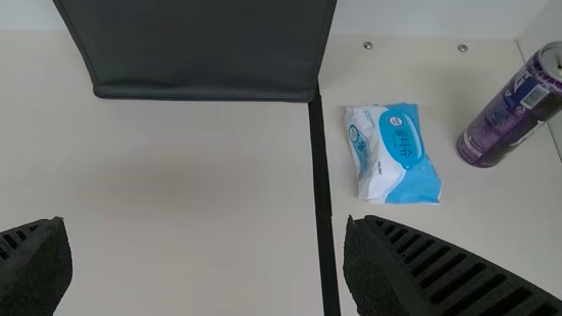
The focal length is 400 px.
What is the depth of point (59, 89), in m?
0.546
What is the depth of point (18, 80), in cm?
55.2
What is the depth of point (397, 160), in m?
0.440
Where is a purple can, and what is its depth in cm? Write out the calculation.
Position in the image: (511, 106)
Opposite edges: (501, 90), (539, 125)
Apparent size = √((539 - 501)² + (125 - 90)²) = 52 px
Real size ≈ 5.3 cm
Depth = focal length · real size / apparent size = 400 · 5.3 / 52 = 40.8 cm
